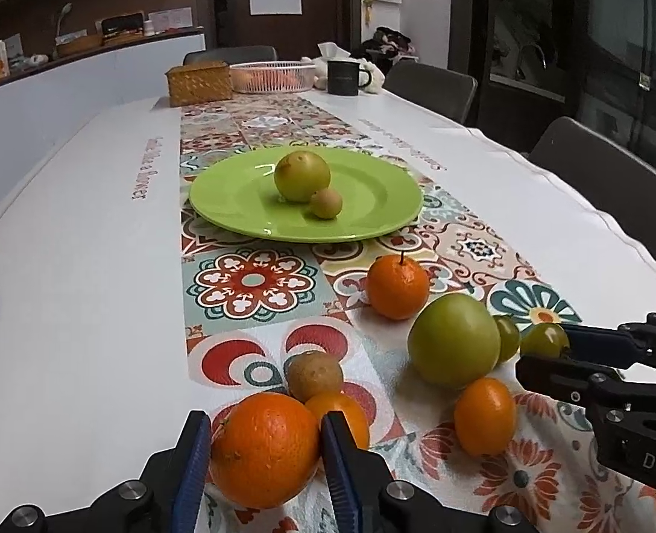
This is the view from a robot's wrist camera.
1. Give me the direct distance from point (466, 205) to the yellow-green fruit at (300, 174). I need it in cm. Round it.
Looks like 19 cm.
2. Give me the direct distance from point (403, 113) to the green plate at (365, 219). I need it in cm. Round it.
Looks like 58 cm.
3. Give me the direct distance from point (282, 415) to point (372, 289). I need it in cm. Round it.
Looks like 12 cm.
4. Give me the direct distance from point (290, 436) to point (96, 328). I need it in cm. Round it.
Looks like 17 cm.
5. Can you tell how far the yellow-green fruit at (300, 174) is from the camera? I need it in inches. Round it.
Maybe 12 in.
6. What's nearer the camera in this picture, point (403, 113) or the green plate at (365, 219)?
The green plate at (365, 219), it seems.
